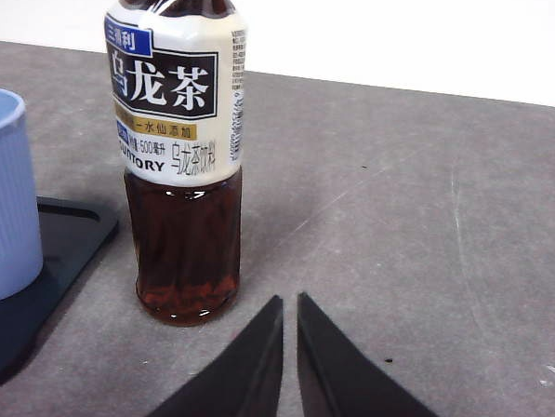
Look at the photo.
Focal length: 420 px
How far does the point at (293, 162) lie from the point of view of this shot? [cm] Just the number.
43.8

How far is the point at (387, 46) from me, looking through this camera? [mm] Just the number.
643

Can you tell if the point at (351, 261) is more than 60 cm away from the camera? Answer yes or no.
no

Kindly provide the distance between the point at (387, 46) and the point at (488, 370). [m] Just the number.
0.529

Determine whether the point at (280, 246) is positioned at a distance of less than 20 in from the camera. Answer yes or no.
yes

